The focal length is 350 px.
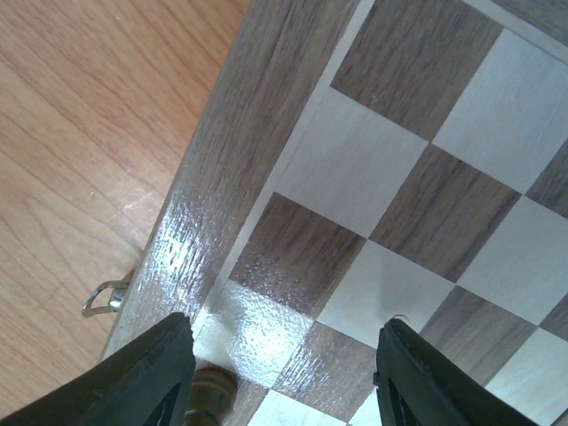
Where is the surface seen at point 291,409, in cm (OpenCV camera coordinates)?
(0.2, 6.7, 11.7)

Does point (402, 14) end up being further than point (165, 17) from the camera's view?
No

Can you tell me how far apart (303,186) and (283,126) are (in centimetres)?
1.7

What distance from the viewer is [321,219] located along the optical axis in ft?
0.32

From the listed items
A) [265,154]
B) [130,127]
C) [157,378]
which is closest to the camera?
[157,378]

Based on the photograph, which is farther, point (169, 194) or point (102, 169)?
point (102, 169)

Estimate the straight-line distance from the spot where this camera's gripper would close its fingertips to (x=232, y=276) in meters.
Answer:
0.02

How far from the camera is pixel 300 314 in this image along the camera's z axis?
106mm

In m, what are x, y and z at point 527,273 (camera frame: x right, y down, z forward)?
(0.070, 0.018, 0.099)

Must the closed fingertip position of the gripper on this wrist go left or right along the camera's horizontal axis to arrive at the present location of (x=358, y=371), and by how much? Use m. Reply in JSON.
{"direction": "right", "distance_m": 0.023}

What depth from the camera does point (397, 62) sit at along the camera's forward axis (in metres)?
0.09

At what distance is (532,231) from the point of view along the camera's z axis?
9.5 cm

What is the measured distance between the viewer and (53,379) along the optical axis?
5.85 inches

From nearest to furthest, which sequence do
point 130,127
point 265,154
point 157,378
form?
point 157,378, point 265,154, point 130,127

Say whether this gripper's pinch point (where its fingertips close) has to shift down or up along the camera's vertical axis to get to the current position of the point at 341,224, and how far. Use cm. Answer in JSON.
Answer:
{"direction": "up", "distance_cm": 3.0}

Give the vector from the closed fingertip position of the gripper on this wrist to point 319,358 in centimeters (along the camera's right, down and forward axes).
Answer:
(1.0, 1.3, 1.6)

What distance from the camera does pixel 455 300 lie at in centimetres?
10.3

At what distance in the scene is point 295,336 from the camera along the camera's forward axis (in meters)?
0.11

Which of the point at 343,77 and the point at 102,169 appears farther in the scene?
the point at 102,169

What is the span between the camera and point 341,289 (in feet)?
0.34

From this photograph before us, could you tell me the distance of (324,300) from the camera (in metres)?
0.10

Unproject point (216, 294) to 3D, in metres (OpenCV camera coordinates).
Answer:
(-0.021, 0.025, 0.106)

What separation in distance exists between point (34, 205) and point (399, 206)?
0.13 meters

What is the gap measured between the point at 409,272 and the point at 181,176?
70 mm

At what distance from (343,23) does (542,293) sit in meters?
0.09

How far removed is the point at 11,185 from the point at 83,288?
4.6cm

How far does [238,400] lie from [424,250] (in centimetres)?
7.9
